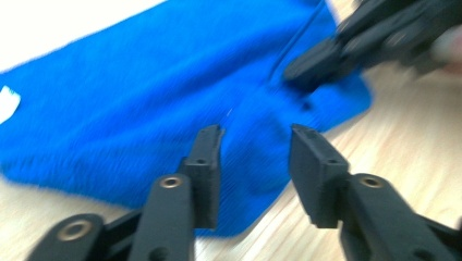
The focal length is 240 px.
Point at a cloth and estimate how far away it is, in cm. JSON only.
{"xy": [135, 98], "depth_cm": 16.4}
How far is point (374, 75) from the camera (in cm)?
19.4
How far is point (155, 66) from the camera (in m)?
0.190
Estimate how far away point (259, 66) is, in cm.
19.1
